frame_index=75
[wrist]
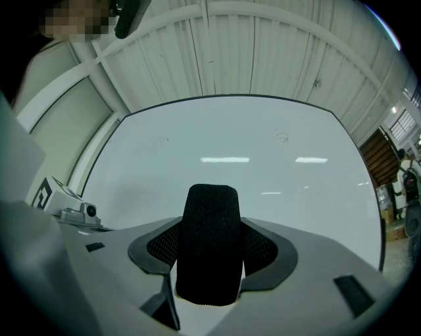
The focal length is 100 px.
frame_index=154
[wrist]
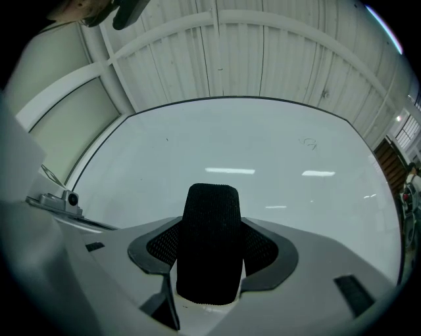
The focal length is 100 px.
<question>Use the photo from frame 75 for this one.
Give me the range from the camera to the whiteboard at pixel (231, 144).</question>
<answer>236 mm</answer>
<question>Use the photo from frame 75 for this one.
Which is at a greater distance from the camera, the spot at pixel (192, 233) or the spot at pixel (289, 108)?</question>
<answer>the spot at pixel (289, 108)</answer>
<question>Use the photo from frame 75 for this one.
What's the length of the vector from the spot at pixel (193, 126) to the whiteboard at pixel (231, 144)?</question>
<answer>135 mm</answer>
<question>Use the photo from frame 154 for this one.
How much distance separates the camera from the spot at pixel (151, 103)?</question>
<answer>1327 mm</answer>
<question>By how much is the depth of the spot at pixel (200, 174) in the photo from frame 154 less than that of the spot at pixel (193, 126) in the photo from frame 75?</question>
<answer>132 mm</answer>
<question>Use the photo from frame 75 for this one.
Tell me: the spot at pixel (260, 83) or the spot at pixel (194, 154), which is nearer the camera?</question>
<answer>the spot at pixel (194, 154)</answer>
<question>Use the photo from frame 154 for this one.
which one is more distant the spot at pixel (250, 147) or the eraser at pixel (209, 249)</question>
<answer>the spot at pixel (250, 147)</answer>
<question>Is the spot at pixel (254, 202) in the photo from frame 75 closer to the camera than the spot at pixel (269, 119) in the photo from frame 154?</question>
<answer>yep</answer>
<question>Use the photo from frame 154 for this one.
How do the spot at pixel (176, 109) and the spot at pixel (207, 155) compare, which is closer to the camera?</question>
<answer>the spot at pixel (207, 155)</answer>
